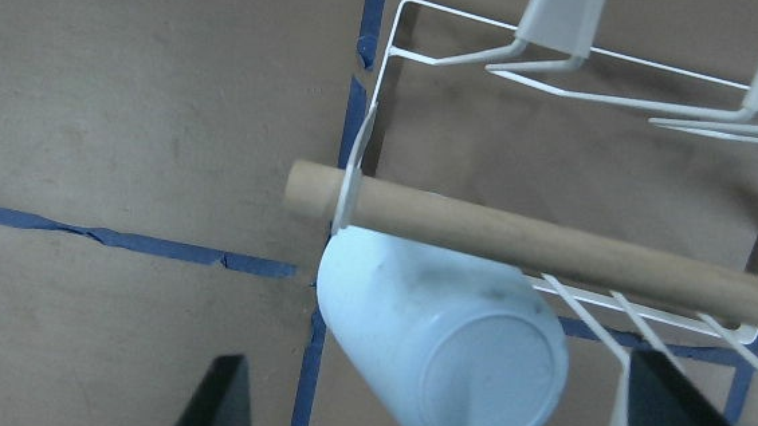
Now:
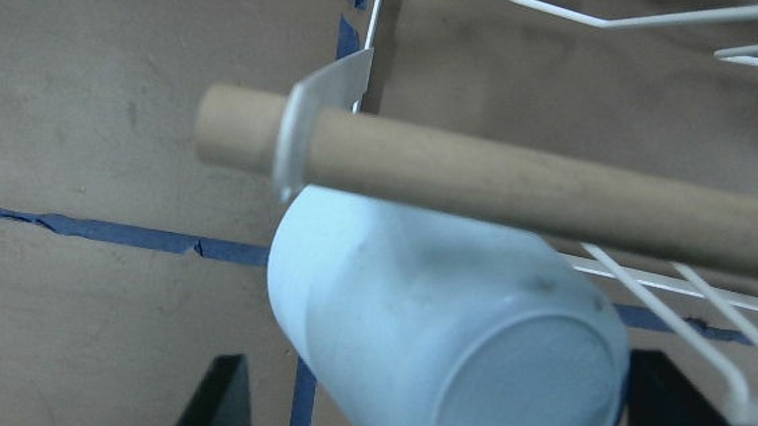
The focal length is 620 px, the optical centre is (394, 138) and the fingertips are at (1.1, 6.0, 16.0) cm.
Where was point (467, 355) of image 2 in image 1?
[443, 339]
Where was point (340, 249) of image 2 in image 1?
[366, 268]
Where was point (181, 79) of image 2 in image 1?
[218, 121]
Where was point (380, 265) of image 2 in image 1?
[392, 279]
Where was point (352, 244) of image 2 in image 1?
[374, 265]
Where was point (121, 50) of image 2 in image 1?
[169, 95]
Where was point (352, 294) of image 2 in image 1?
[372, 298]
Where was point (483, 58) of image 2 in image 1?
[466, 114]
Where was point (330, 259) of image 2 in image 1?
[359, 274]
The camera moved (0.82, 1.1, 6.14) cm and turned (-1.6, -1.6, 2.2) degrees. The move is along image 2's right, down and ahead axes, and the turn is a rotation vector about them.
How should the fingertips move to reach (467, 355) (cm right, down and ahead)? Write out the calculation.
In image 1: (443, 339)
Lens distortion: small
Corrected for the turn = (443, 339) rotated by (1.6, 1.6, -2.2) degrees = (467, 318)
Parallax in y = 318 - 355 = -37 px
Pixels from centre = 318 - 138 = 180 px
Depth = (focal length * move down - pixels from centre * move ahead) / parallax = (620 * 1.1 - 180 * 6.14) / (-37) = (682 - 1105.2) / (-37) = -423.2 / (-37) = 11.4 cm
Right of the camera = (x - centre x) * depth / focal length = (467 - 394) * 11.4 / 620 = 1.3 cm
Down from the camera = (y - centre y) * depth / focal length = (355 - 138) * 11.4 / 620 = 4.0 cm
From the fingertips = (right, down, depth) - fingertips = (1.3, 4.0, 11.4) - (1.1, 6.0, 16.0) = (0.2, -2.0, -4.6) cm
Between the fingers? no
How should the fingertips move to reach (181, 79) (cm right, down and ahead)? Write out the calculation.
In image 1: (218, 121)
Lens distortion: small
Corrected for the turn = (218, 121) rotated by (1.6, 1.6, -2.2) degrees = (236, 110)
Parallax in x = 236 - 181 = 55 px
Pixels from centre = 236 - 394 = -158 px
Depth = (focal length * move right - pixels from centre * move ahead) / parallax = (620 * 0.82 - (-158) * 6.14) / 55 = (508.4 - (-970.12)) / 55 = 1478.52 / 55 = 26.9 cm
Right of the camera = (x - centre x) * depth / focal length = (181 - 394) * 26.9 / 620 = -9.2 cm
Down from the camera = (y - centre y) * depth / focal length = (79 - 138) * 26.9 / 620 = -2.6 cm
From the fingertips = (right, down, depth) - fingertips = (-9.2, -2.6, 26.9) - (1.1, 6.0, 16.0) = (-10.3, -8.6, 10.9) cm
Between the fingers? no
